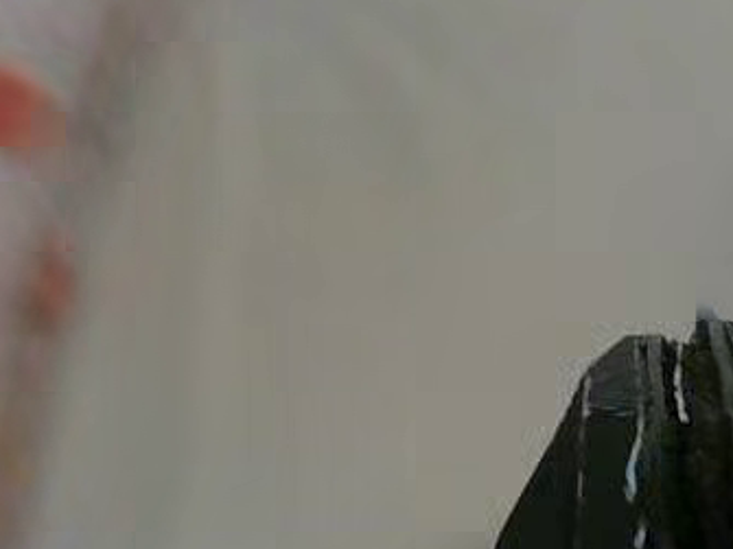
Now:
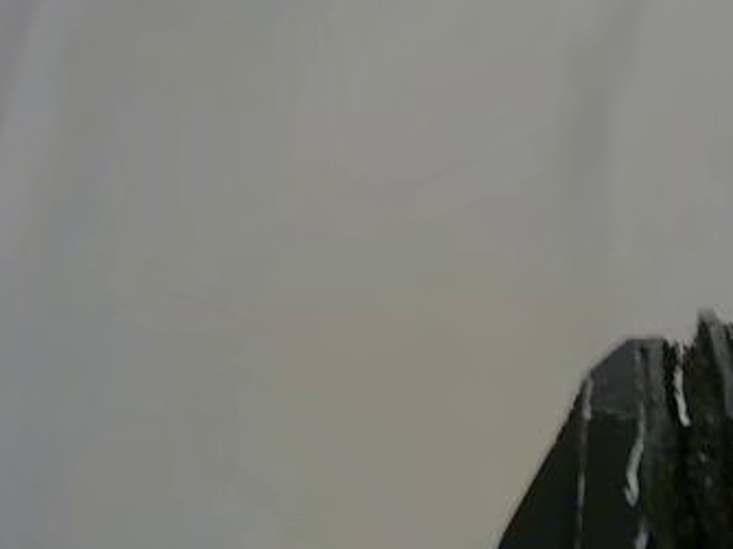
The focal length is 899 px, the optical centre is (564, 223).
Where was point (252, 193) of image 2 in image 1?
[418, 409]
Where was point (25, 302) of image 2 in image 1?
[241, 506]
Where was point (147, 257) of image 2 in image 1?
[337, 467]
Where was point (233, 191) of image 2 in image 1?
[400, 405]
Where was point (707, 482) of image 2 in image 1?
on the gripper
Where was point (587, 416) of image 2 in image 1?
on the gripper
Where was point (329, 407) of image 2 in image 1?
out of view
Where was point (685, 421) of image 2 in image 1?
on the gripper
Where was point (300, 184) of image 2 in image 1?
[458, 403]
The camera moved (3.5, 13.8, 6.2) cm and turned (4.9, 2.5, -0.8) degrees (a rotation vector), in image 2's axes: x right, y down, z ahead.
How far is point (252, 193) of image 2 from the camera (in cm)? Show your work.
Match in image 1: (418, 409)
Lens distortion: small
Without the rotation = (418, 409) rotated by (-4.9, -2.5, 0.8) degrees = (371, 490)
Shift in y = 490 - 193 = 297 px
Pixels from centre = 490 - 223 = 267 px
Depth = (focal length · move down - pixels from centre · move ahead) / shift = (899 · 13.8 - 267 · 6.2) / 297 = (12406.2 - 1655.4) / 297 = 10750.8 / 297 = 36.2 cm
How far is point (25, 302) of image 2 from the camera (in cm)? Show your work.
Match in image 1: (241, 506)
Lens distortion: small
Without the rotation = (241, 506) rotated by (-4.9, -2.5, 0.8) degrees = (180, 594)
Shift in y = 594 - 302 = 292 px
Pixels from centre = 594 - 223 = 371 px
Depth = (focal length · move down - pixels from centre · move ahead) / shift = (899 · 13.8 - 371 · 6.2) / 292 = (12406.2 - 2300.2) / 292 = 10106 / 292 = 34.6 cm
